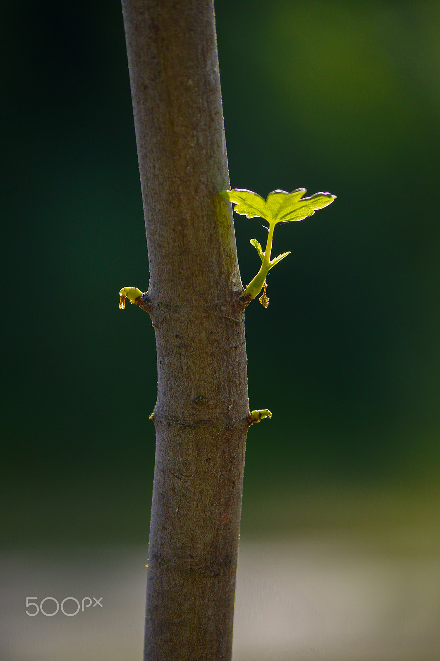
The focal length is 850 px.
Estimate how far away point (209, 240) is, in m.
0.257
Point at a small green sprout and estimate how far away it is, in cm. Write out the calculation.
Location: (273, 216)
Endpoints: (244, 296), (285, 191)
Size in pixels = √((285 - 244)² + (296 - 191)²) = 113 px
Physical size ≈ 3.5 cm
Distance from the camera = focal length × physical size / size in pixels = 850 × 3.5 / 113 = 26.3 cm
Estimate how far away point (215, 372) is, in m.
0.261
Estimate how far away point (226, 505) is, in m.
0.265
